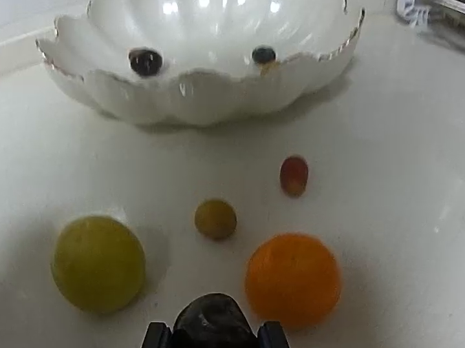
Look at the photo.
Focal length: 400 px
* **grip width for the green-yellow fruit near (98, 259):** 46mm
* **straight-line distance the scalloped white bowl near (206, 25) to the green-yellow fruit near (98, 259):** 341mm
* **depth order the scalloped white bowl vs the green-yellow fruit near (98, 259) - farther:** The scalloped white bowl
